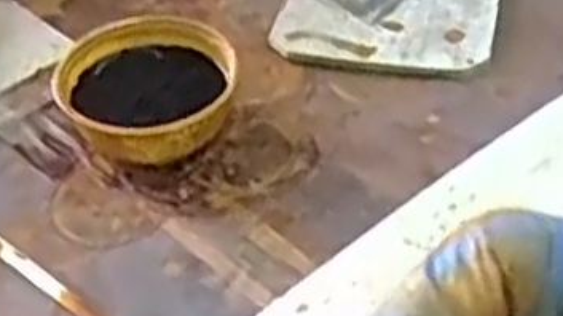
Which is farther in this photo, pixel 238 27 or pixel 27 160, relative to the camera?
pixel 238 27

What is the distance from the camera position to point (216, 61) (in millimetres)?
738

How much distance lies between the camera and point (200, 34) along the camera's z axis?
0.739 m

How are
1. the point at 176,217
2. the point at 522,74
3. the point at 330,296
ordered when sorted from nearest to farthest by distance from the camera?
the point at 330,296 < the point at 176,217 < the point at 522,74

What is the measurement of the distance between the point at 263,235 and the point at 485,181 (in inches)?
5.51

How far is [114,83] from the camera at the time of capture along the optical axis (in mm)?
758

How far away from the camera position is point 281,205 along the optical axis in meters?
0.685

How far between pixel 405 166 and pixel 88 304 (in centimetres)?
21.5

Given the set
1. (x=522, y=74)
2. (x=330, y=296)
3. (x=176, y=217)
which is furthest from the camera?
(x=522, y=74)

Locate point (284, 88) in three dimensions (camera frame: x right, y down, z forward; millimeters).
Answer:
(2, -48, 774)

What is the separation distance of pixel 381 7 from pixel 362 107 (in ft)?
0.347

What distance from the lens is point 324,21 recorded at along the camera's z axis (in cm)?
80.6

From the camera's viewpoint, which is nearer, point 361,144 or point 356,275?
point 356,275

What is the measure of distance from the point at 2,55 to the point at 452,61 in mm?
319

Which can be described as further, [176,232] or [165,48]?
[165,48]

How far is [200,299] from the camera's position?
0.635 meters

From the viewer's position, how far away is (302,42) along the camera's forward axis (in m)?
0.796

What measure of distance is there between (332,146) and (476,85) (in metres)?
0.112

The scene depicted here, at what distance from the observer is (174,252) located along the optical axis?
2.175 ft

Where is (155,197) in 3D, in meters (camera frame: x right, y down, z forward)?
(-0.078, 0.024, 0.696)

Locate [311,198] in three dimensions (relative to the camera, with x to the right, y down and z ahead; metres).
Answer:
(0.019, 0.025, 0.691)

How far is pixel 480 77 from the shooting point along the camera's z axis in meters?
0.766

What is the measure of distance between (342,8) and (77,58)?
200 millimetres
